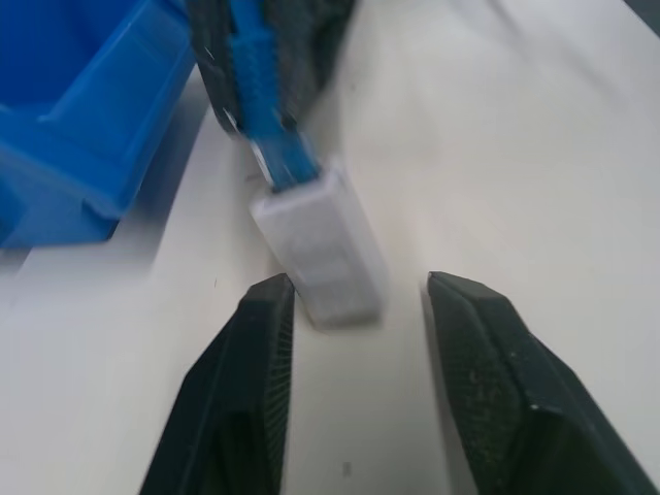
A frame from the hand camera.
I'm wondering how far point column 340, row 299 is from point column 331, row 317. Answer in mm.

About 6mm.

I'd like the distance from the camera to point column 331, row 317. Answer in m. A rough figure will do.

About 0.10m.

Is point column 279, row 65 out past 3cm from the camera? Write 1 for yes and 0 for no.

1

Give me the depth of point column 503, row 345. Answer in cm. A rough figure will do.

About 7cm.

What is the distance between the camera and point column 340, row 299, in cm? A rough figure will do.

About 10cm.

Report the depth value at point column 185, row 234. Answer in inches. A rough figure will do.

About 5in.

